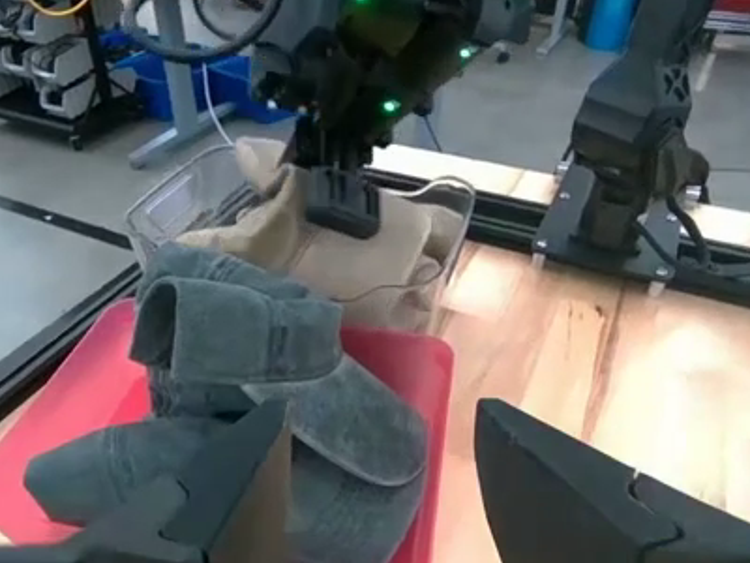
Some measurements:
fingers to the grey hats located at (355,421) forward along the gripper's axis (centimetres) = 20
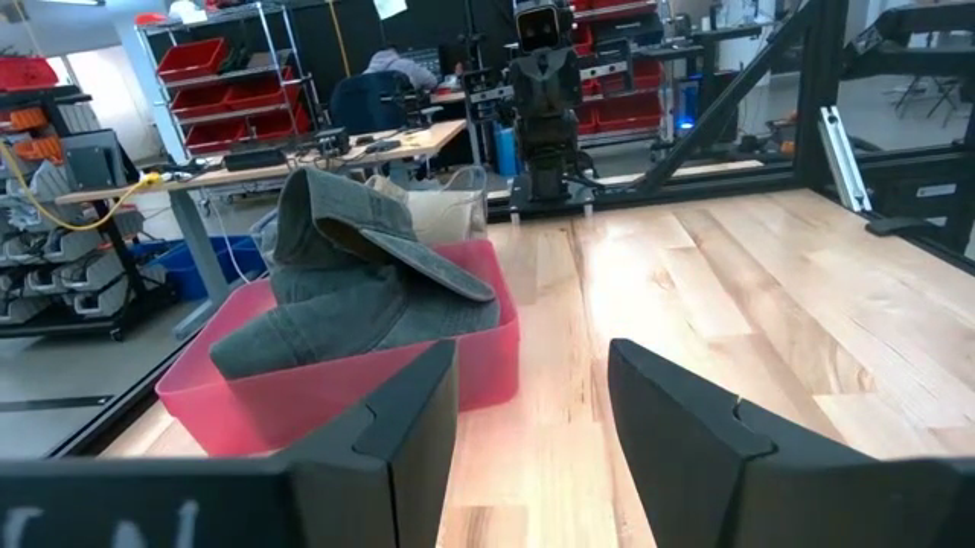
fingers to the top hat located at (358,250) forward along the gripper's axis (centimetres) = 27
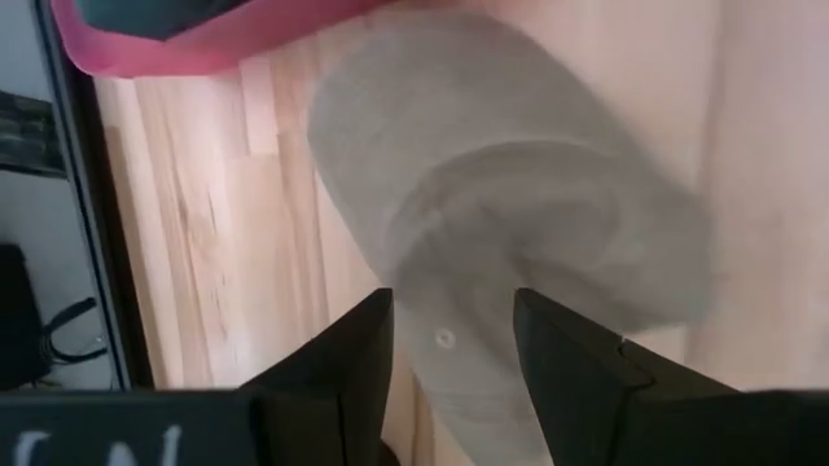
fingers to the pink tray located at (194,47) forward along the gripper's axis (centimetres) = 14
